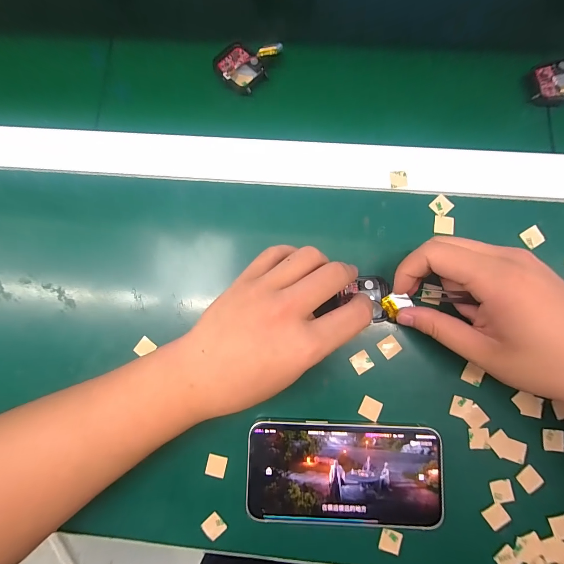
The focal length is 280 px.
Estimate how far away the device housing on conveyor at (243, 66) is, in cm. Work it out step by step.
Opposite edges: (216, 56), (252, 91)
Actual span parallel to the image plane: about 4.5 cm
Span in pixels = sqrt((252 - 216)^2 + (91 - 56)^2) = 50 px
Depth = focal length * actual span / span in pixels = 280 * 4.5 / 50 = 25.2 cm
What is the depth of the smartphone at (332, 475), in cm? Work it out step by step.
Opposite edges: (247, 469), (442, 479)
Actual span parallel to the image plane: about 14.9 cm
Span in pixels = sqrt((442 - 247)^2 + (479 - 469)^2) = 195 px
Depth = focal length * actual span / span in pixels = 280 * 14.9 / 195 = 21.4 cm
